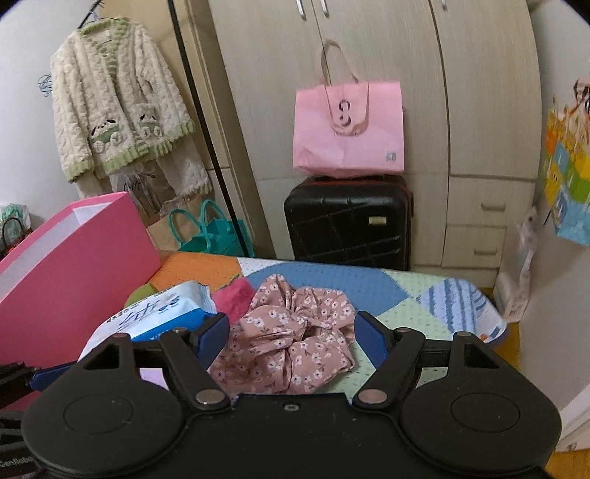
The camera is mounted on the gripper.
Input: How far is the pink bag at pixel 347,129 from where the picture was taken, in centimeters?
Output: It's 68.4 cm away.
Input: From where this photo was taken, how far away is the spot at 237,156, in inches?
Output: Approximately 45.9 in.
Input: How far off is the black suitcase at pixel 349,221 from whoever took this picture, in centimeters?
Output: 72.9 cm, roughly.
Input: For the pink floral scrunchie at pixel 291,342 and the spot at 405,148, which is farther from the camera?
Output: Looks like the spot at 405,148.
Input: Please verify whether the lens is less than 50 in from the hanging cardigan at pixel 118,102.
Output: yes
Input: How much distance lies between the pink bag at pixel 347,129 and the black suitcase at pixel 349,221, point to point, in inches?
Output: Roughly 10.0 in.
